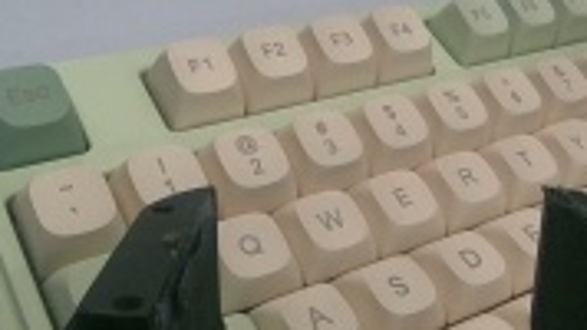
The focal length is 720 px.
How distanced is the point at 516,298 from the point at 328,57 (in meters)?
0.070

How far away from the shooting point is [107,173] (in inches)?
5.56

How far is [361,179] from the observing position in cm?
15.7

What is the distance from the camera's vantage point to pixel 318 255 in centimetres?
13.8

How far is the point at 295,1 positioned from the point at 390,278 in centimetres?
14.5

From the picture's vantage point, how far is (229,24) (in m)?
0.241

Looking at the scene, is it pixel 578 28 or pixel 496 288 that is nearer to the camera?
pixel 496 288

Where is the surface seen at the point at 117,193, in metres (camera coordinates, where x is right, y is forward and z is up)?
(-0.034, 0.140, -0.006)

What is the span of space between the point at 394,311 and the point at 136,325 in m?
0.070

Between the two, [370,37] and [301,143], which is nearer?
[301,143]

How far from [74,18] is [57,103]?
9.3 centimetres

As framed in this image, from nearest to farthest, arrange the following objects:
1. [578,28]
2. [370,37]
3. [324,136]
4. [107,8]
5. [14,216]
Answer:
[14,216] → [324,136] → [370,37] → [578,28] → [107,8]

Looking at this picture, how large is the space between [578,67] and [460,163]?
61 mm

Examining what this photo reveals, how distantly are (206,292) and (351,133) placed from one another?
0.075 metres

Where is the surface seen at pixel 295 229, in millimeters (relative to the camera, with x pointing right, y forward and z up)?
(0, 141, -13)

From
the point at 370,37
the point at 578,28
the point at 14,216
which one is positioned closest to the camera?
the point at 14,216

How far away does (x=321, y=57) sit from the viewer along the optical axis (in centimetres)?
17.3

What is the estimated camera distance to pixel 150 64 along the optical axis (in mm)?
170

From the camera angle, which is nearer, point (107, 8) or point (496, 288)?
point (496, 288)

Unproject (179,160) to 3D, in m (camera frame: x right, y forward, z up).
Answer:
(-0.022, 0.142, 0.001)

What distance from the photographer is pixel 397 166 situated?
6.40 inches

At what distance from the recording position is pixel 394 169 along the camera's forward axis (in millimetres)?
163

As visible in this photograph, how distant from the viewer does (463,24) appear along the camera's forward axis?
0.196 meters
